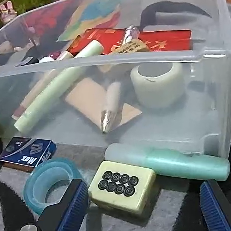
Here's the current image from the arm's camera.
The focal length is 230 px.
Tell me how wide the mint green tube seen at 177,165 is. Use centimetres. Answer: 1.5 centimetres
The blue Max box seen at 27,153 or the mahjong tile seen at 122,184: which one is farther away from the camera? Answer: The blue Max box
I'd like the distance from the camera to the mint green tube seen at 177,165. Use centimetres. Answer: 12.0 centimetres
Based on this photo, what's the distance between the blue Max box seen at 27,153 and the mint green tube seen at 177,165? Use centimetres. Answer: 11.5 centimetres
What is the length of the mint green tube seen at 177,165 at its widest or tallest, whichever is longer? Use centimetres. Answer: 7.1 centimetres
